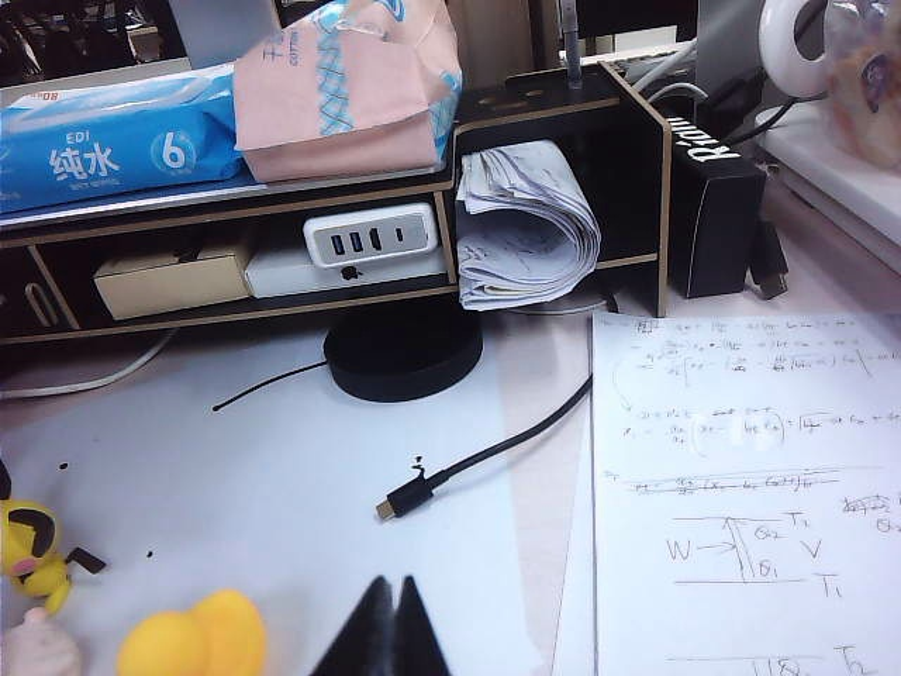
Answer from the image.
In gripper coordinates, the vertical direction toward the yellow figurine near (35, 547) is down.
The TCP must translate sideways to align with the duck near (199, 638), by 80 mm left.
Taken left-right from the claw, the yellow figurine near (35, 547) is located 162 mm left.
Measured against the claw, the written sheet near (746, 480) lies right.
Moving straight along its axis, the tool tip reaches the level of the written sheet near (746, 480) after 148 mm.
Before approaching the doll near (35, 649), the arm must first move 145 mm left and 134 mm down.
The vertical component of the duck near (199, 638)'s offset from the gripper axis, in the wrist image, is 120 mm down.
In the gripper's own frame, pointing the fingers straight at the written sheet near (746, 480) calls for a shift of 132 mm right and 120 mm down.
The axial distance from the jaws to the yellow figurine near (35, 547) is 109 mm.
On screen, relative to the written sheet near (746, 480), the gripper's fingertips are lower.
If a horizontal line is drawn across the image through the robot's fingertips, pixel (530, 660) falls below it.
